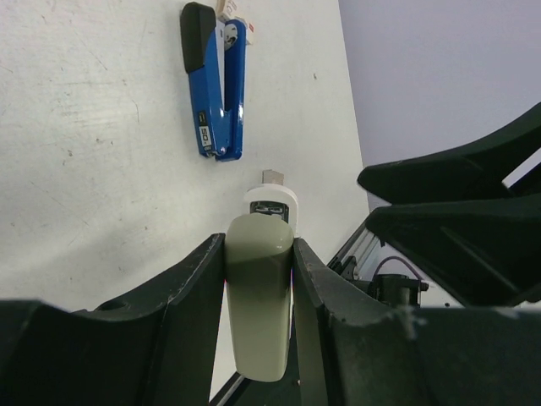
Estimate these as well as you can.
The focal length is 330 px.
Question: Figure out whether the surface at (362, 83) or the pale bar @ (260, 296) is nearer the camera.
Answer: The pale bar @ (260, 296).

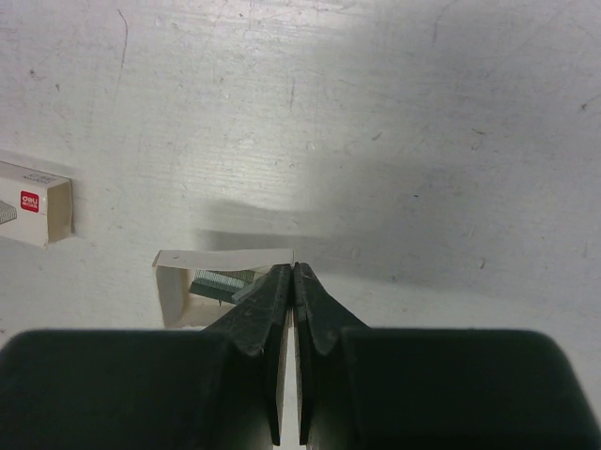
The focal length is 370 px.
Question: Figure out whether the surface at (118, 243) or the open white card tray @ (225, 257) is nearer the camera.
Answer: The open white card tray @ (225, 257).

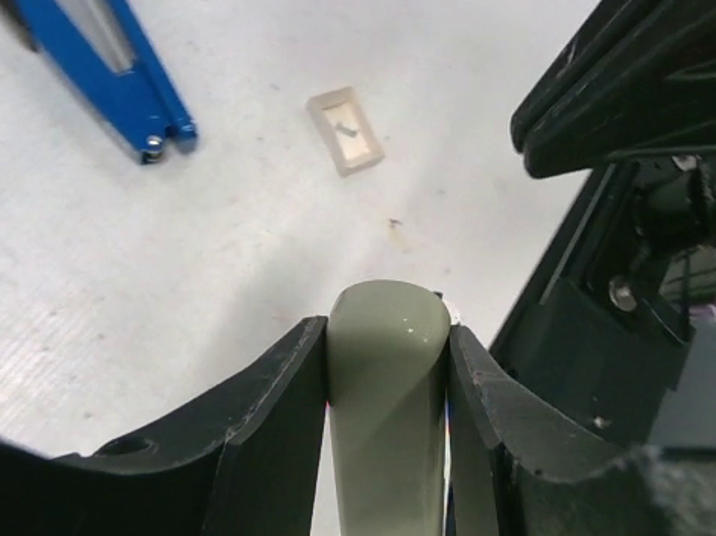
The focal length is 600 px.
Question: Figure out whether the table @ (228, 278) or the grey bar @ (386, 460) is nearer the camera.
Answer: The grey bar.

